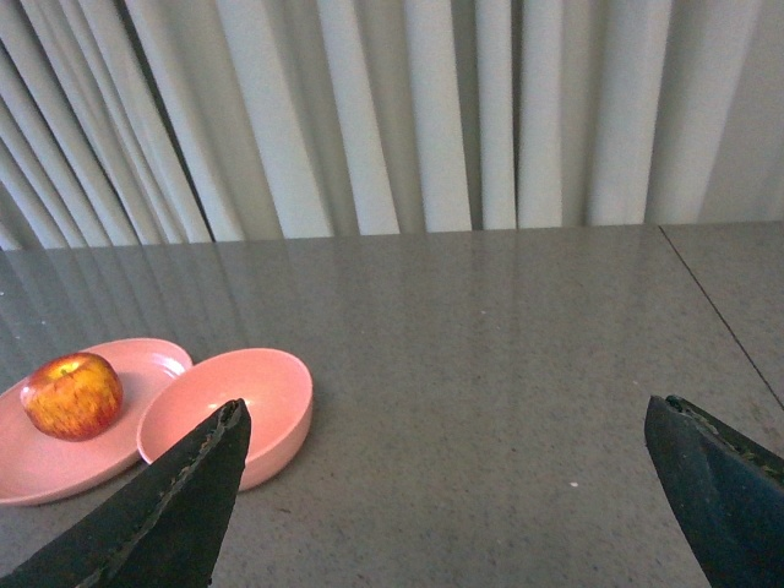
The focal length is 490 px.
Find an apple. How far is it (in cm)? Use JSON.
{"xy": [72, 395], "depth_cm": 39.7}
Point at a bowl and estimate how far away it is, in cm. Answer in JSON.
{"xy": [272, 407], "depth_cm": 42.4}
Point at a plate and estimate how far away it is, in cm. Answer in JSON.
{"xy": [37, 479], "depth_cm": 39.7}
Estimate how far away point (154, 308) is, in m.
0.64
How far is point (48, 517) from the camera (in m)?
0.38
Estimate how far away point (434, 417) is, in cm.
41.9
